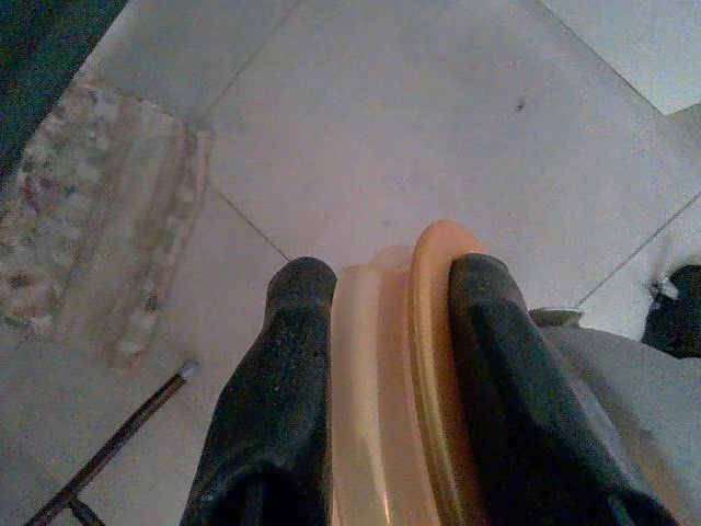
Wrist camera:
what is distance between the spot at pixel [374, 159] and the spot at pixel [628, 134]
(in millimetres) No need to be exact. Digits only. 336
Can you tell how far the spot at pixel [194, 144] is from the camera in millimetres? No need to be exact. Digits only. 636
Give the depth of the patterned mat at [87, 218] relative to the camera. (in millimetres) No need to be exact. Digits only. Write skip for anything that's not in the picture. 647
